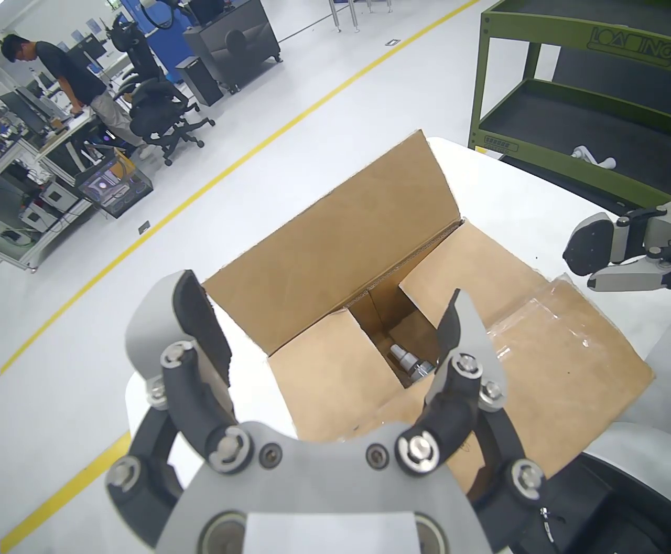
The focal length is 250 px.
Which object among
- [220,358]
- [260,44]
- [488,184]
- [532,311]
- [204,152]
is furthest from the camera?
[260,44]

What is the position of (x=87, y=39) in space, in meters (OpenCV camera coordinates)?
(-3.285, -3.293, 2.942)

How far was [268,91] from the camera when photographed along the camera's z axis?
2588mm

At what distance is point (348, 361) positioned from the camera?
0.278 meters

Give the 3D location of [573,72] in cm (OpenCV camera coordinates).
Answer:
(103.3, -86.0, 90.3)

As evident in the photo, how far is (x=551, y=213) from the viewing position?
43.9 centimetres

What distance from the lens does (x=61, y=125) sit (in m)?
2.007

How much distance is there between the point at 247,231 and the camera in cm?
161.1

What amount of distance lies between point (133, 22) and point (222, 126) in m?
1.064

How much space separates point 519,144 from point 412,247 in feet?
2.424

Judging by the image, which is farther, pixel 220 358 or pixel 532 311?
pixel 532 311

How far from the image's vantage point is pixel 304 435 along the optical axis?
253 mm

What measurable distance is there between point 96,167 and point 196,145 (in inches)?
35.43

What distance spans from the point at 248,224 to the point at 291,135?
918 millimetres

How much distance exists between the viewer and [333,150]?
5.727 ft

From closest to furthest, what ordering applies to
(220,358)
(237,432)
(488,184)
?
(237,432) < (220,358) < (488,184)

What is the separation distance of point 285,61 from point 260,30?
396 millimetres

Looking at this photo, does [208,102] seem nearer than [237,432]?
No

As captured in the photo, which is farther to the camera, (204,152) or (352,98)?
(204,152)

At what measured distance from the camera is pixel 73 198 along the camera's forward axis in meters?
2.293

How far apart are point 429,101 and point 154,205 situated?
235.8cm

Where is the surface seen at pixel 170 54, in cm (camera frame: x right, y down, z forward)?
(-199.5, -288.5, 297.1)

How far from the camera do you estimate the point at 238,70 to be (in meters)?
2.744
